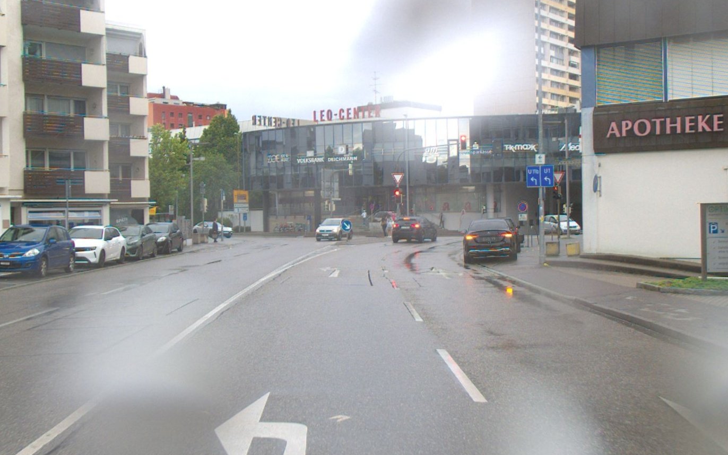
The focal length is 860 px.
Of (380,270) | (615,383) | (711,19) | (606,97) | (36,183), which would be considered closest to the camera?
(615,383)

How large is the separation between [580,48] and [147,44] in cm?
3802

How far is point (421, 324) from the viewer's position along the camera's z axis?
12.7 meters

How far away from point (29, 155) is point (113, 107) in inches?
522

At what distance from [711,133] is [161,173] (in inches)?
1989

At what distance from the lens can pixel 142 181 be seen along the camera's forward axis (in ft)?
196

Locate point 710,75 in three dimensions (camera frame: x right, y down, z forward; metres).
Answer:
(11.50, -4.83, 28.71)

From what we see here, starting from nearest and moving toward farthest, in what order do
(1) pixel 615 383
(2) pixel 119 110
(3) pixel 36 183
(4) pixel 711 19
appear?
(1) pixel 615 383 < (4) pixel 711 19 < (3) pixel 36 183 < (2) pixel 119 110

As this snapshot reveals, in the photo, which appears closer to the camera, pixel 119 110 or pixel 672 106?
pixel 672 106

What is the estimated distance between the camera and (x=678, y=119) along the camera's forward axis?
1132 inches

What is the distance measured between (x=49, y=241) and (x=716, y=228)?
745 inches

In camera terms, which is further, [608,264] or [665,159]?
[665,159]

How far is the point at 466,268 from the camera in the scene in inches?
1070

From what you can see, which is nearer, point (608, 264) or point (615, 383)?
point (615, 383)

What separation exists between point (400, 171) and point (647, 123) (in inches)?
1202

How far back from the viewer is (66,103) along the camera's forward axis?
4731cm

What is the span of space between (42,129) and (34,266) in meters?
21.3

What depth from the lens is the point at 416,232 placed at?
159 ft

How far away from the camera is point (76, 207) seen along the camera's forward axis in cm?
4569

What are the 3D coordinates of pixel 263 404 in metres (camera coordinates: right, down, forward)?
(-0.83, 1.40, 7.09)

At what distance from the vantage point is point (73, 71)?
148 feet

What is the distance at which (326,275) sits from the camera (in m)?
23.1

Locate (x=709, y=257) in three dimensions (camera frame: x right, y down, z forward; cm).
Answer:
(685, 57, 1719)
